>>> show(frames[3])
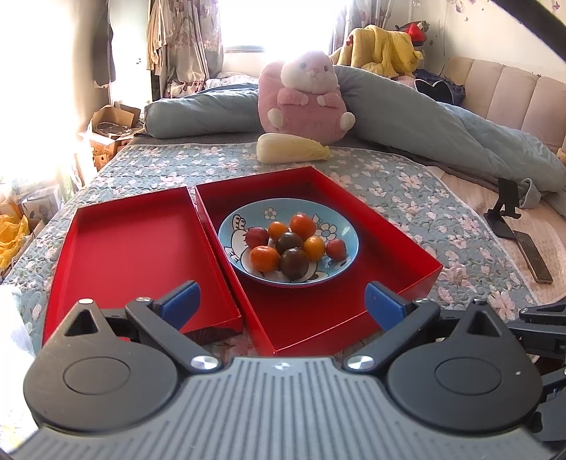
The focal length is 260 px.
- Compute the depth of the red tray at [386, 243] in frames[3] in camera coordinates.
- 37.4 centimetres
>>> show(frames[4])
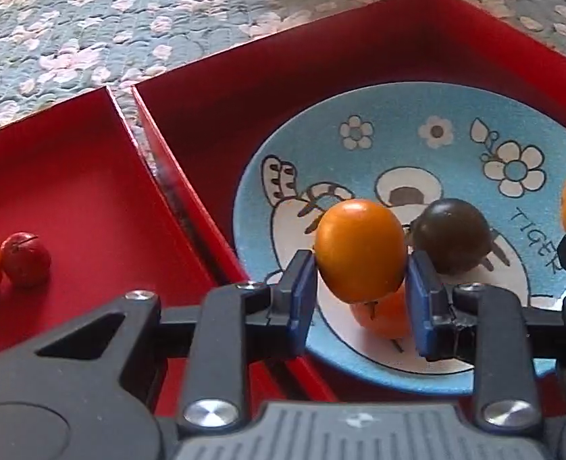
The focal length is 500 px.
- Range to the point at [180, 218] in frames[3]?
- 45.3 centimetres
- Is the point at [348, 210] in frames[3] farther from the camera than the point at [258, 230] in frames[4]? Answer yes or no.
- Yes
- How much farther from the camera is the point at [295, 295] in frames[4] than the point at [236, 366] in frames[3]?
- 6.5 centimetres
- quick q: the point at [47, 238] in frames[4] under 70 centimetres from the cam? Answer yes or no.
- Yes
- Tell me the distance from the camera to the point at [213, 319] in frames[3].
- 28.7 centimetres
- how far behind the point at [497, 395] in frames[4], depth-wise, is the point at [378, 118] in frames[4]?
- 24.1 centimetres
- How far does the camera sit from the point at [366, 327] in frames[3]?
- 25.5 centimetres
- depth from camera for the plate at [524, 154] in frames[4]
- 28.0 centimetres
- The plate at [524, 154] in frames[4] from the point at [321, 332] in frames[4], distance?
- 16.9 centimetres
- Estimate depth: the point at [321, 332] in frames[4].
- 21.9 centimetres
